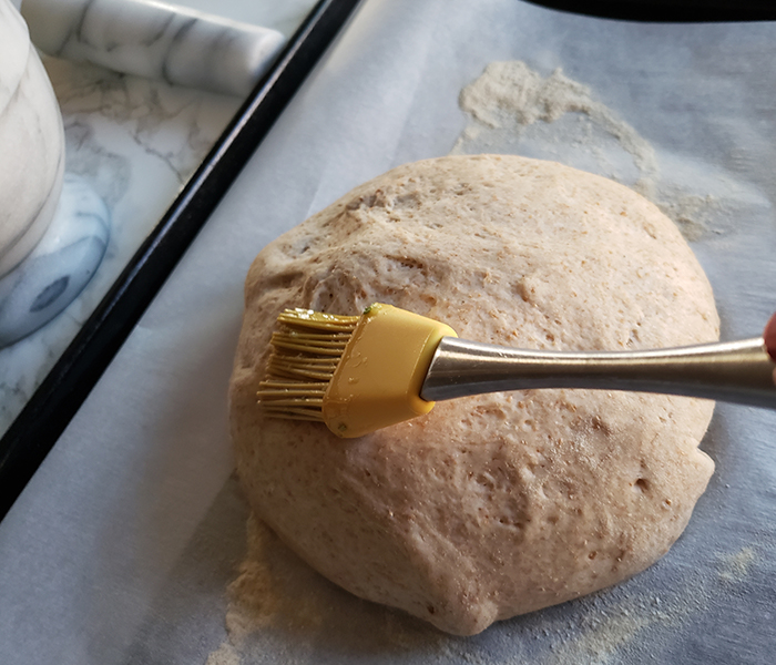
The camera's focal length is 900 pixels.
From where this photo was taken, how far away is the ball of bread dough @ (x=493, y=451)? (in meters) 0.332 meters or so.
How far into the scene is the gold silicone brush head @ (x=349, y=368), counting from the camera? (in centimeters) The camera is 31.5 centimeters from the gold silicone brush head @ (x=349, y=368).
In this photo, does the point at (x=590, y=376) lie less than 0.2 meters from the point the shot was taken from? nope
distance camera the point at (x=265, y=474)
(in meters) 0.364 meters, roughly.
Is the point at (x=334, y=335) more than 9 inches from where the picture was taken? yep
